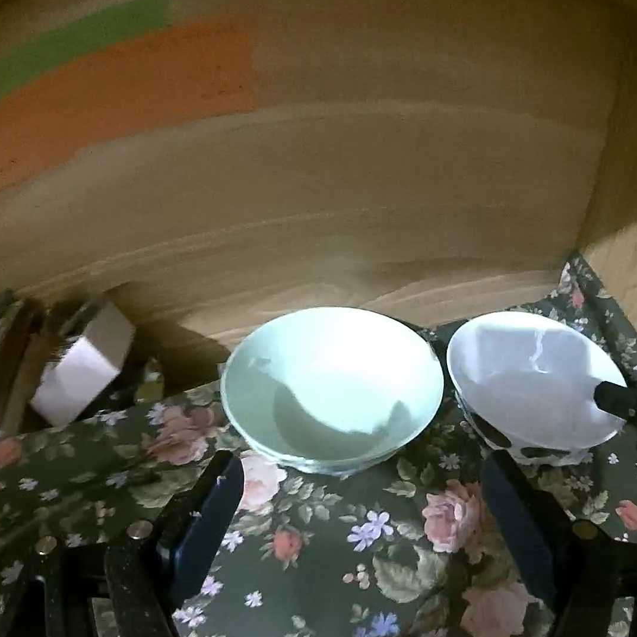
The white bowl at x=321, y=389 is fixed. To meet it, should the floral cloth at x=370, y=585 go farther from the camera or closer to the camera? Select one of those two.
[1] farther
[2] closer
1
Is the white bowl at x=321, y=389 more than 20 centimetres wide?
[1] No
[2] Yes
1
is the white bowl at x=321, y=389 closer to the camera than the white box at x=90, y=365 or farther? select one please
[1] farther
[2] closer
1
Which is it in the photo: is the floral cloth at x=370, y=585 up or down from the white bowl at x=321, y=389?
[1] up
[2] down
2
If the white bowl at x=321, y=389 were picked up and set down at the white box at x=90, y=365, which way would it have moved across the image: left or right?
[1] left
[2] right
1
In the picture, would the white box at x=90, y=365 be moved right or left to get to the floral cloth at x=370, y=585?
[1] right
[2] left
1
